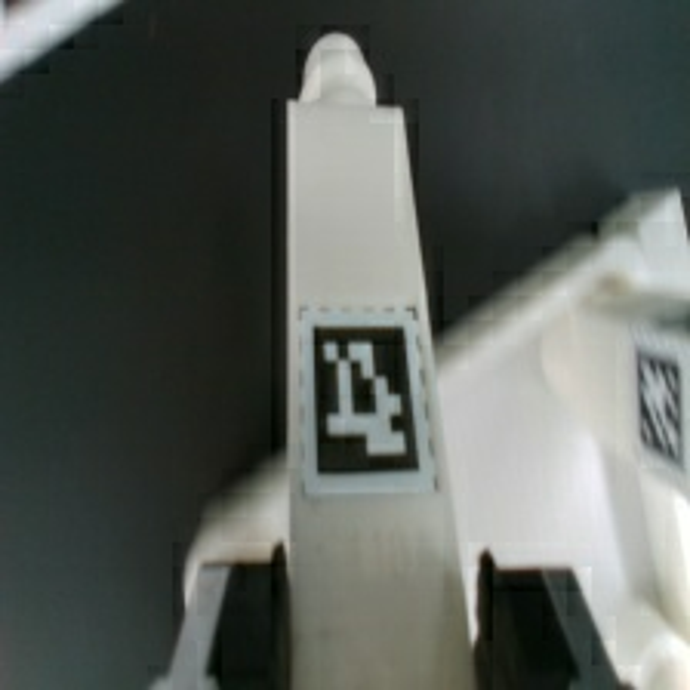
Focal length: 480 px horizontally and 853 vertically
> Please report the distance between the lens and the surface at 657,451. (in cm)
The camera sees the surface at 657,451 at a depth of 17.2 cm.
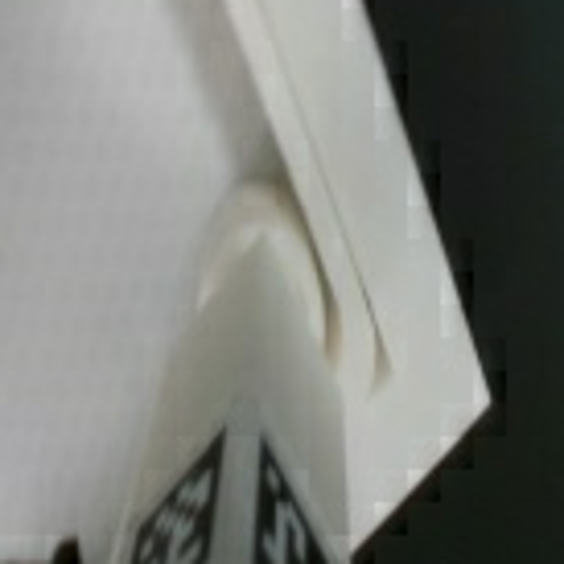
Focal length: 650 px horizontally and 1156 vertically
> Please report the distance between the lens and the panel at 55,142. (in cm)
The camera sees the panel at 55,142 at a depth of 18.4 cm.
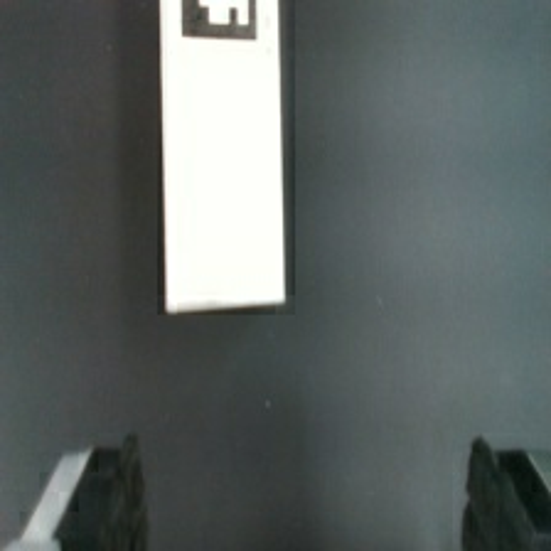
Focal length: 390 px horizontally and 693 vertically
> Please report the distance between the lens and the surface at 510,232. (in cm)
The camera sees the surface at 510,232 at a depth of 14.5 cm.
